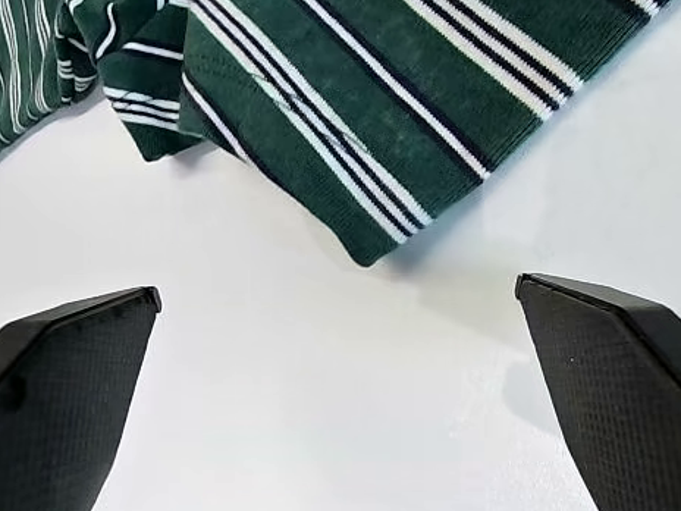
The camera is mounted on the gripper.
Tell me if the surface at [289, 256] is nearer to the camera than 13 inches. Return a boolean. True
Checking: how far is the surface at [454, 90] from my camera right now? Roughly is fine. 5 inches.
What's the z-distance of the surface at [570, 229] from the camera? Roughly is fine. 4 inches.
